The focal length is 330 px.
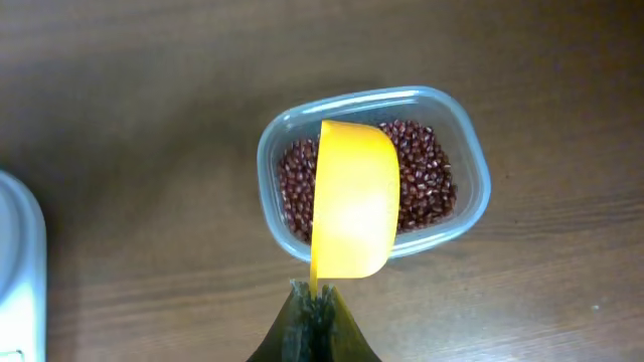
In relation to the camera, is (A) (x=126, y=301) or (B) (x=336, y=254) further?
(A) (x=126, y=301)

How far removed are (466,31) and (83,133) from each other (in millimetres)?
410

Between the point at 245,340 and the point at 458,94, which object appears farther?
the point at 458,94

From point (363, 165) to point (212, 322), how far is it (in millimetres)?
235

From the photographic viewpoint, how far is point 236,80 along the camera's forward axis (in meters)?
0.334

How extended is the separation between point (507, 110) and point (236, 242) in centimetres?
29.4

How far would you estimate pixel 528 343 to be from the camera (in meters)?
0.268

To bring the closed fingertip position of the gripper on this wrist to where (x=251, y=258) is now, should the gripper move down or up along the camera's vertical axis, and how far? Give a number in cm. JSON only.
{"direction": "down", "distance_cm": 3.4}

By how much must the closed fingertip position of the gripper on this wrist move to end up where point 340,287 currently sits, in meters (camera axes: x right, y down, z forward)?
(0.019, 0.056, 0.185)

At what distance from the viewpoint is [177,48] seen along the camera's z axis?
1.131 ft

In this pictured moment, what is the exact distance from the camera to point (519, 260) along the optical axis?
286mm

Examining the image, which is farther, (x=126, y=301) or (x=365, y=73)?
(x=365, y=73)

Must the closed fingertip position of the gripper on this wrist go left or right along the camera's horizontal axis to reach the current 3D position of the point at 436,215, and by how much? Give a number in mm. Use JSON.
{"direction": "right", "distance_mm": 90}

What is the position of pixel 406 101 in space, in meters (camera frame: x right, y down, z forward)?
(0.067, -0.061, 0.251)

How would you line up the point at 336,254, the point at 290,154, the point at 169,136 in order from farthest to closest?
1. the point at 169,136
2. the point at 290,154
3. the point at 336,254

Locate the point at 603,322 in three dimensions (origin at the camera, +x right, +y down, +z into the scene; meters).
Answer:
(0.240, 0.120, 0.273)

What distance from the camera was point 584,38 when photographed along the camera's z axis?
352 mm

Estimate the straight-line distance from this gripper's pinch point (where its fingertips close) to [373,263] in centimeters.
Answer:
2.0

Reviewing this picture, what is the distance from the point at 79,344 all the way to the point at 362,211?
297 millimetres

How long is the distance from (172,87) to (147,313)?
0.704ft

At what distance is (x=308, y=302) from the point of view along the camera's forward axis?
8.0 centimetres

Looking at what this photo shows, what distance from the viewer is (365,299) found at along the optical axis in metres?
0.277

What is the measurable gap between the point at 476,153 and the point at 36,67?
43.1 cm

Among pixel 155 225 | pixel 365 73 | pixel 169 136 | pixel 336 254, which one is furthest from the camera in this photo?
pixel 365 73

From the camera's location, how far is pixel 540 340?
26.9cm

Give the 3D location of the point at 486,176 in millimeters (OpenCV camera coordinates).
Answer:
(117, -3, 228)

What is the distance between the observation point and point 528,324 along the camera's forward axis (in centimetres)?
27.2
